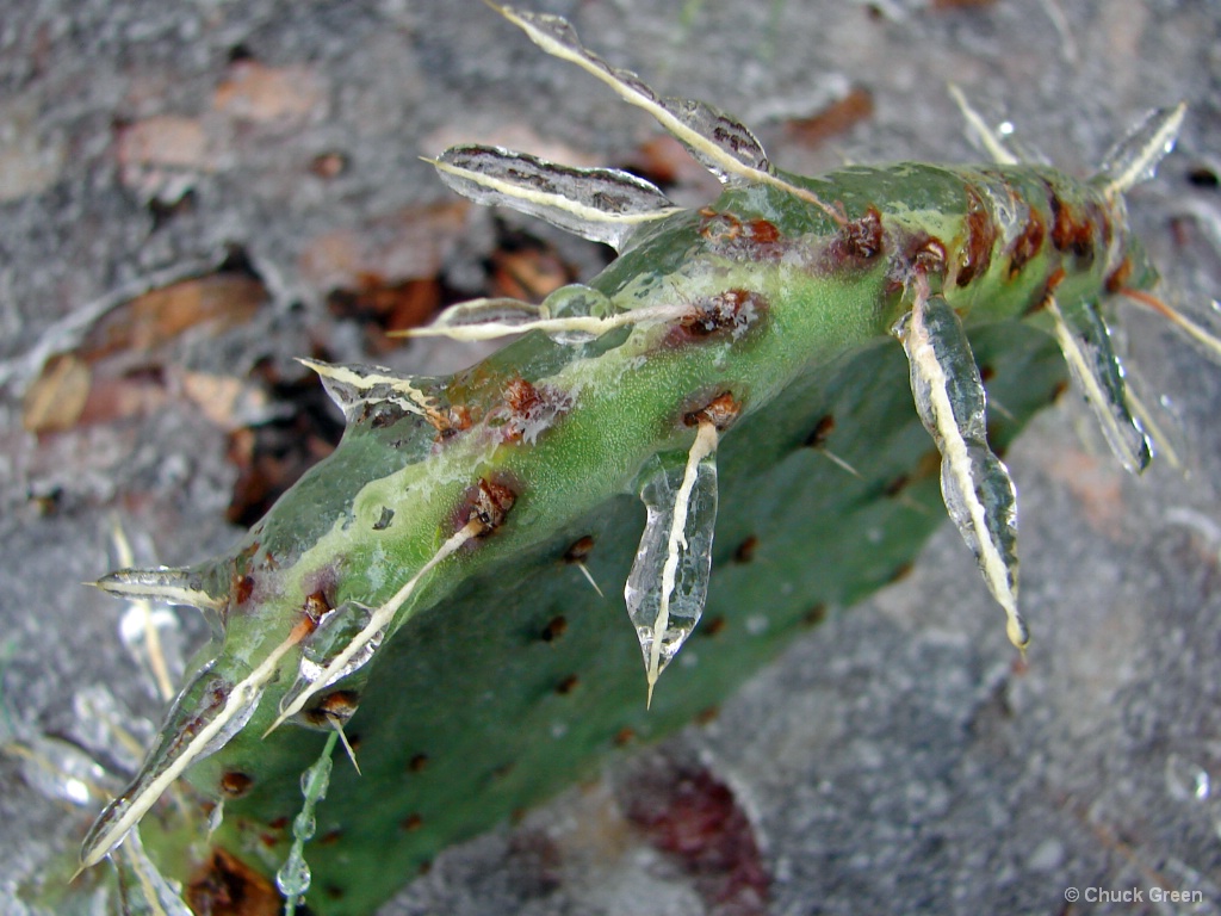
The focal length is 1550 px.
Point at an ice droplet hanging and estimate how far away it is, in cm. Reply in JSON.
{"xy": [674, 551], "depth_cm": 13.3}
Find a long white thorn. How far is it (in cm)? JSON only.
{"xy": [676, 545], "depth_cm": 13.4}
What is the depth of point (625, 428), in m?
0.139
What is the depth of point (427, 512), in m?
0.139
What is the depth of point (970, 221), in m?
0.146
